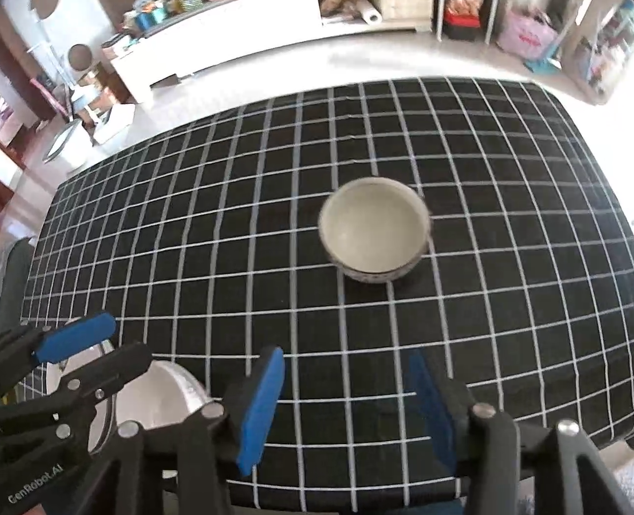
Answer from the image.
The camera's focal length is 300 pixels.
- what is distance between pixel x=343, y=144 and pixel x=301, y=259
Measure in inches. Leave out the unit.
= 6.7
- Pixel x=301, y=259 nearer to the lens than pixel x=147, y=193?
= yep
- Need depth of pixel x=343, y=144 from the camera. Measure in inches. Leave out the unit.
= 14.9
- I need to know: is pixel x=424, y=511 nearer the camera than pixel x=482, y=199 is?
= yep
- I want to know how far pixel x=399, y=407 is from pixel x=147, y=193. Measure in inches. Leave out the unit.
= 18.1
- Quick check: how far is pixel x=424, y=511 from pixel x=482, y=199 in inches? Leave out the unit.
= 13.5
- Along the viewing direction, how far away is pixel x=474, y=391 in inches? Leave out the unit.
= 9.2
